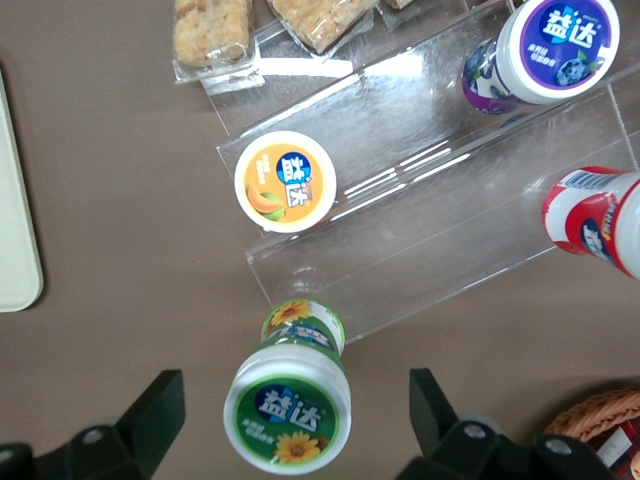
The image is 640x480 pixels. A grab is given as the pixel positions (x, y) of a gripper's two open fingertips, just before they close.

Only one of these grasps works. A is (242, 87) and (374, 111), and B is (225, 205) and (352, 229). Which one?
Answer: B

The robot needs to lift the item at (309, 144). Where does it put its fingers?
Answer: [[287, 245], [298, 121]]

